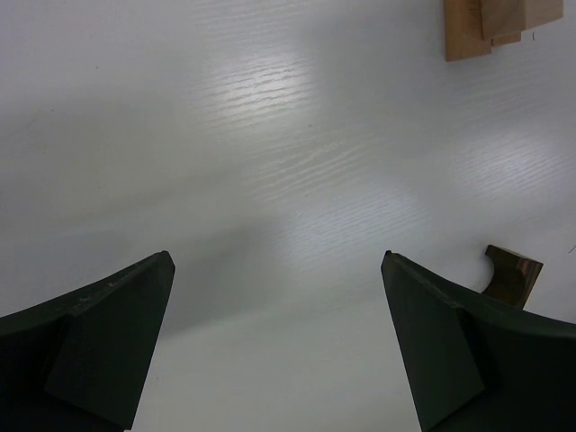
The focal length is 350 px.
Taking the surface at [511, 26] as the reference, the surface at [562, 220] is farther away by 4.3 inches.
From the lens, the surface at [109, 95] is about 7.2 inches away.
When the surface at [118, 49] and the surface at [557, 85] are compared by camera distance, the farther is the surface at [557, 85].
